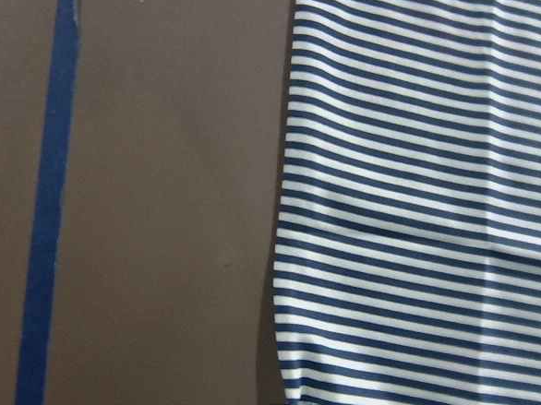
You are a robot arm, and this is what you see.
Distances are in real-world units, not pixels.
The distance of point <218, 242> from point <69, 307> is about 6.1cm.
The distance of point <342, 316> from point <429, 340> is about 3.7cm.
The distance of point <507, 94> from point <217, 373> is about 17.1cm.
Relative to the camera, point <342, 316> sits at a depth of 17.1cm.
